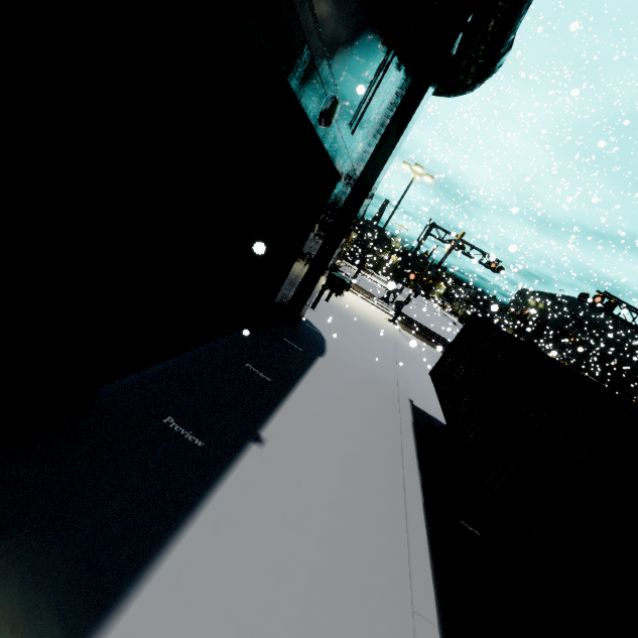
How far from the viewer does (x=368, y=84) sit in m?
6.40

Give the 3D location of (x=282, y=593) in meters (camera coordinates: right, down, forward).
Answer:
(-0.37, 2.74, 3.21)

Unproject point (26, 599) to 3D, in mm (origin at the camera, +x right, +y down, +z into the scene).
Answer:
(-2085, 1999, 2278)

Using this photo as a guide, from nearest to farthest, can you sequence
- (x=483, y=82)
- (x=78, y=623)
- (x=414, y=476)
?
(x=78, y=623), (x=414, y=476), (x=483, y=82)

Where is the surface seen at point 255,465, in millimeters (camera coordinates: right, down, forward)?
(-895, 2053, 4504)

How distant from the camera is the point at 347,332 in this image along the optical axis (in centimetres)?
1388

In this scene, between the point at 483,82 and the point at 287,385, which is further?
the point at 483,82

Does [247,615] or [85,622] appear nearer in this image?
[85,622]

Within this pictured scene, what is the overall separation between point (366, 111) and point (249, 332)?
18.8 ft

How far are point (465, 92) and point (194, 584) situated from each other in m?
11.9

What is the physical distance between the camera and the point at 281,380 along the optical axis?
7.06 metres

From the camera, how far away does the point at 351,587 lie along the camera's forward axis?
364 cm

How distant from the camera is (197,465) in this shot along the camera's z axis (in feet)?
13.1

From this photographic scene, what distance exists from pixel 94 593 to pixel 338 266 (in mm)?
24317

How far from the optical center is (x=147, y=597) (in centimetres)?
264

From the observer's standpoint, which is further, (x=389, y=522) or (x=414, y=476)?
(x=414, y=476)

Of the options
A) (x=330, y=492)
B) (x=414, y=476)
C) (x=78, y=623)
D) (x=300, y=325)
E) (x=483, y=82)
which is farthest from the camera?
(x=300, y=325)

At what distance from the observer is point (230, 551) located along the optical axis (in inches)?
130

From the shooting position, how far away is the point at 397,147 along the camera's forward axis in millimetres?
9365

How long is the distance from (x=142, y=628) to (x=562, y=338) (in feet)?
229

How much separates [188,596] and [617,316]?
2732cm

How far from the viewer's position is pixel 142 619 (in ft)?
8.22

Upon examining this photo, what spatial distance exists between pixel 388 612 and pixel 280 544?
1.41 meters
